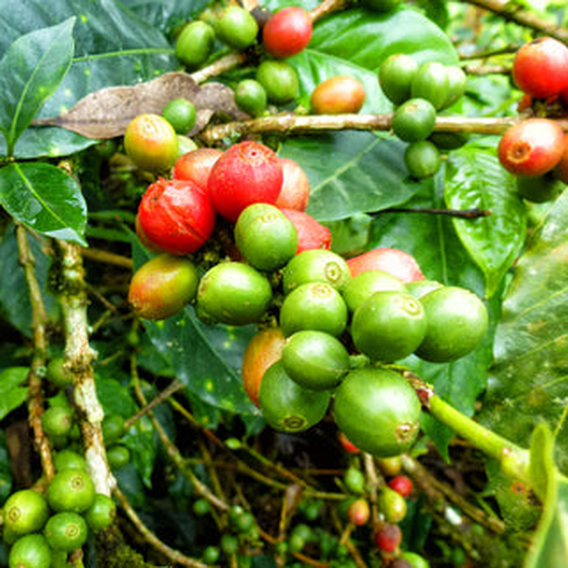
The cluster of coffee cherries near (299, 301) or the brown dried leaf on branch near (142, 103), farther from camera? Tell me briefly.
the brown dried leaf on branch
quick q: the red coffee cherry near (245, 179) under 6 centimetres from the cam? True or false?
false
In terms of depth, which comes first from the camera: the coffee cherry near (377, 411) or the spot at pixel (538, 391)? Tell me briefly.
Should be the coffee cherry near (377, 411).
Can you tell if the spot at pixel (563, 395) is more than 30 centimetres away from the camera? True or false?
false
Determine whether the spot at pixel (413, 234) is positioned farther from the camera than the spot at pixel (565, 213). True or false?
true
How far do you reckon the cluster of coffee cherries near (299, 301) is from the coffee cherry near (377, 411)? Tell me briefly.
Somewhere around 2.1 centimetres.
